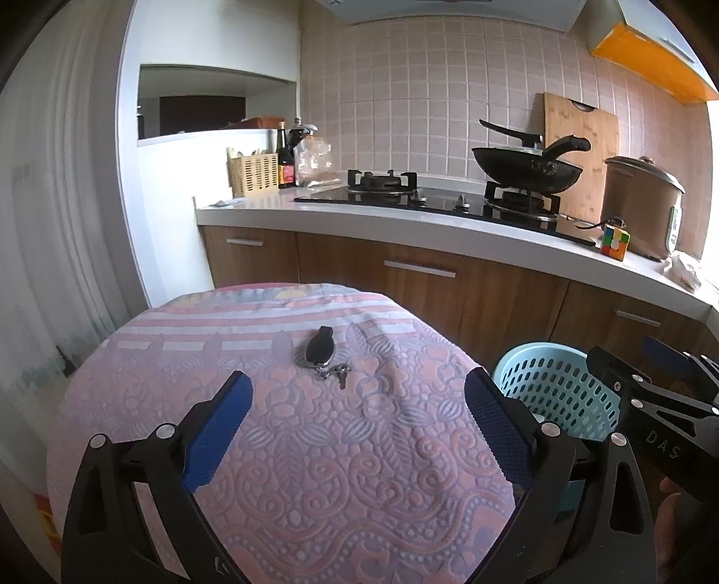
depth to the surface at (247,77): 769 millimetres.
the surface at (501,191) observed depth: 664 millimetres.
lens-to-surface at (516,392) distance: 454 millimetres.
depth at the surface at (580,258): 367 millimetres.
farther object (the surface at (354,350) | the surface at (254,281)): The surface at (254,281).
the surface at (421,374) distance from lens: 312 millimetres.
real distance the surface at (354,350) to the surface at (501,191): 628 millimetres.
